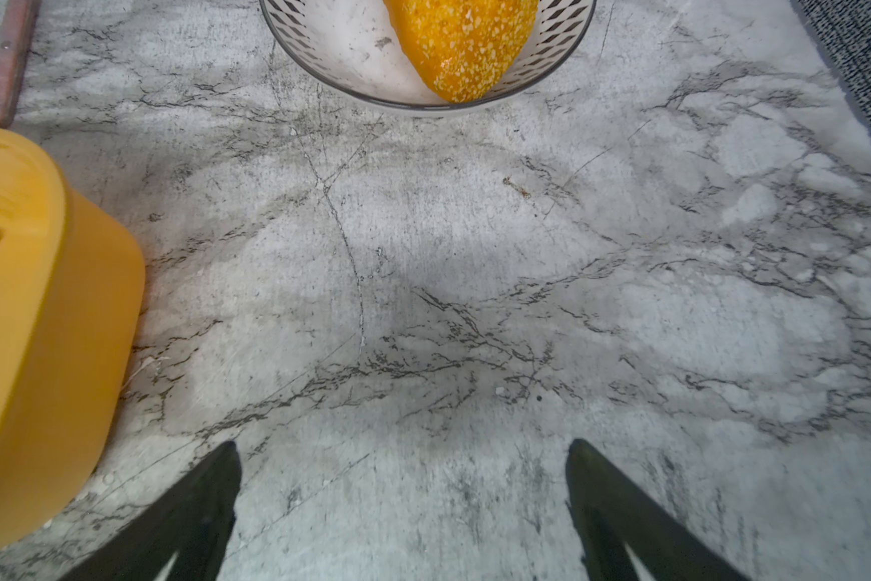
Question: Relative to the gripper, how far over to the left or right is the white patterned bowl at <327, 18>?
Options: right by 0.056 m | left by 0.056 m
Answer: left by 0.056 m

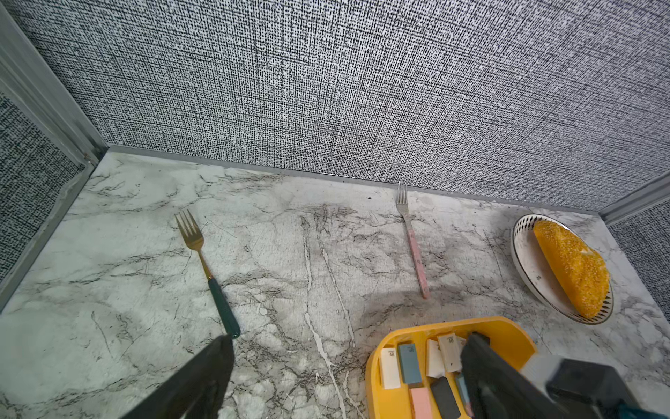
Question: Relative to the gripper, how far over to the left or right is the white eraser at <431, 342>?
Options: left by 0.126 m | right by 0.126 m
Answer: right by 0.126 m

